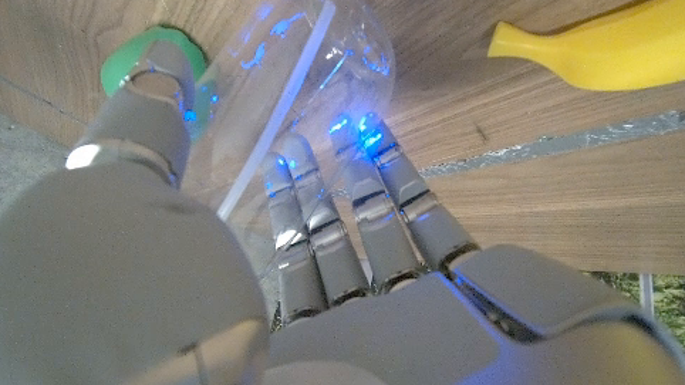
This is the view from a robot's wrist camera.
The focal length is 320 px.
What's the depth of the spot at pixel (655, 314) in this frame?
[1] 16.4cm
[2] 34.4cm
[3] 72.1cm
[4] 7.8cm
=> 2
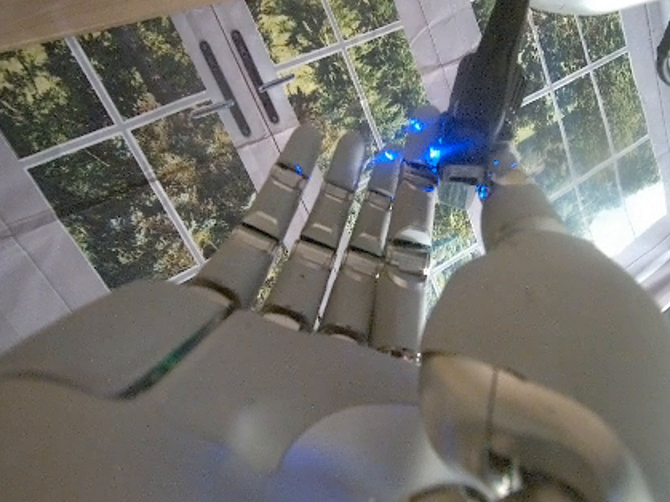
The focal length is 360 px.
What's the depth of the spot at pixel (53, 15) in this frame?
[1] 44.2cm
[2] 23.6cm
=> 1
